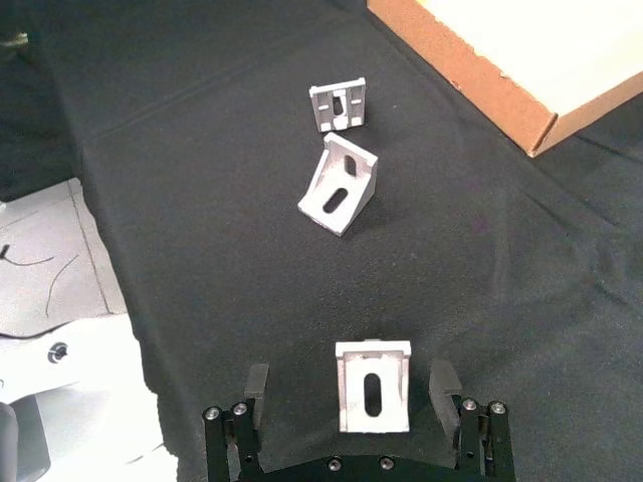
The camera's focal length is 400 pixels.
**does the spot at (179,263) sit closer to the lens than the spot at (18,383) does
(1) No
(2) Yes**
2

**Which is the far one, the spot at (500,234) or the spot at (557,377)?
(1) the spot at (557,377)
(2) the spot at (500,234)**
2

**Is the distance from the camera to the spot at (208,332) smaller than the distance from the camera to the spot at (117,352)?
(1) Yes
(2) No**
1

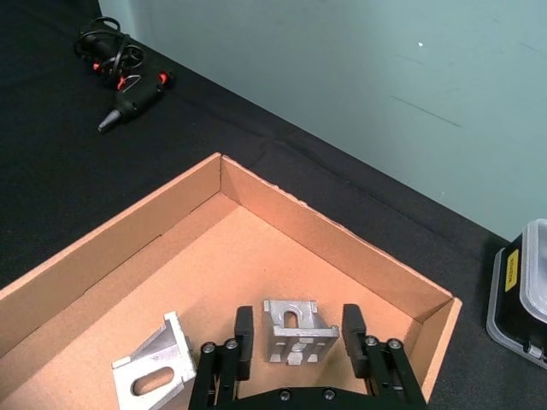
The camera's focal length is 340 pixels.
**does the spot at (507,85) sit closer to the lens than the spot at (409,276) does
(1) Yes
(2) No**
2

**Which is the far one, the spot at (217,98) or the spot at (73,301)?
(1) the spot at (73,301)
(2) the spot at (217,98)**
2

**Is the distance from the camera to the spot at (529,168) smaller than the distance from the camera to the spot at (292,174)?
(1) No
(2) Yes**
1

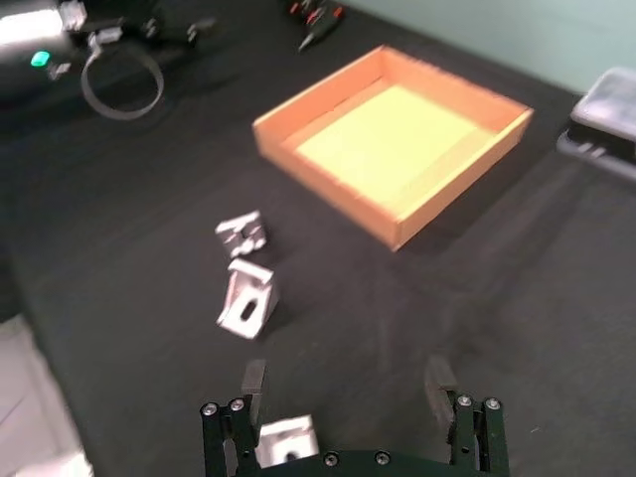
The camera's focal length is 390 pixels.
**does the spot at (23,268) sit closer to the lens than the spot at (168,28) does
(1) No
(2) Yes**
2

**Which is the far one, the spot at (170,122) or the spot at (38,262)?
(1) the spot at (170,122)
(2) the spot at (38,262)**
1

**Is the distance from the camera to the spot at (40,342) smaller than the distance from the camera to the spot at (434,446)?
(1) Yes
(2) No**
2

